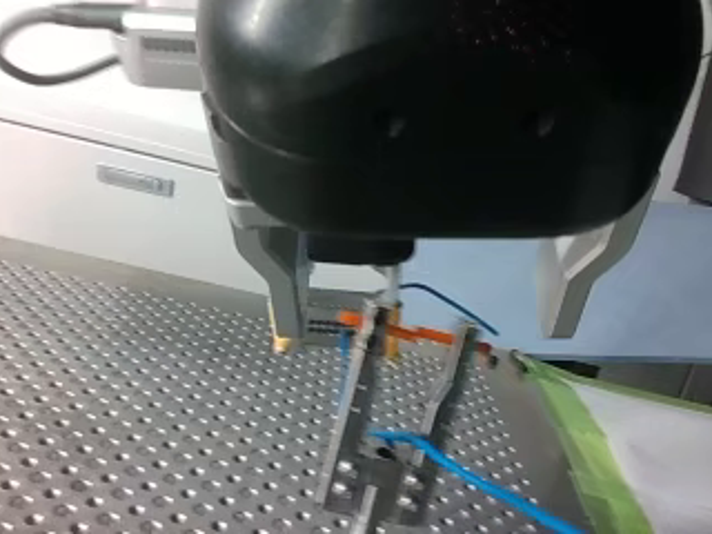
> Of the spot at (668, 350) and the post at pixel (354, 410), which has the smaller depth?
The post at pixel (354, 410).
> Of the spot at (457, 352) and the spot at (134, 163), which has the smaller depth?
The spot at (457, 352).
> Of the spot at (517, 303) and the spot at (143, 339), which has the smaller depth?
The spot at (143, 339).
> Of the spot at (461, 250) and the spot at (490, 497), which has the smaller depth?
The spot at (490, 497).
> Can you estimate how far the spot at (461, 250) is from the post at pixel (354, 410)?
Approx. 72.7 centimetres.
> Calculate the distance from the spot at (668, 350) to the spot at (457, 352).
Approx. 57.8 centimetres.
